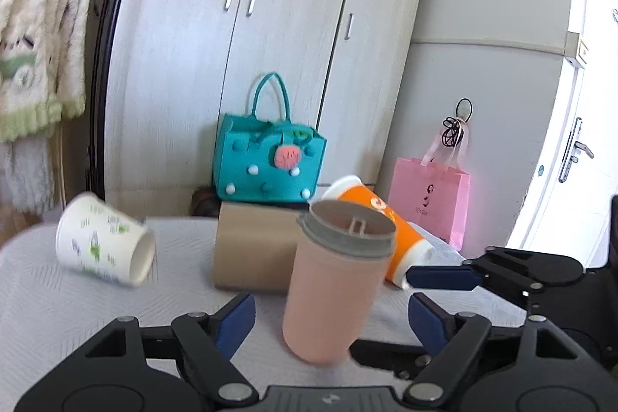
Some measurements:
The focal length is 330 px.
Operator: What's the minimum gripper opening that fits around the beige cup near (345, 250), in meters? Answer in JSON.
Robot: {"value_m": 0.058}
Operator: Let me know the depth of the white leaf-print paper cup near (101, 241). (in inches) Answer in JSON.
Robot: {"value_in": 8.7}
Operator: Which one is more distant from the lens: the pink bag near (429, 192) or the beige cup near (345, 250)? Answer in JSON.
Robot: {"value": "pink bag"}
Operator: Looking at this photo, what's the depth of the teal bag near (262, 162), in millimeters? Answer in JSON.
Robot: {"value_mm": 836}
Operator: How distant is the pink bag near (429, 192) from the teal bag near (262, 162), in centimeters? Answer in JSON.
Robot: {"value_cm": 55.3}
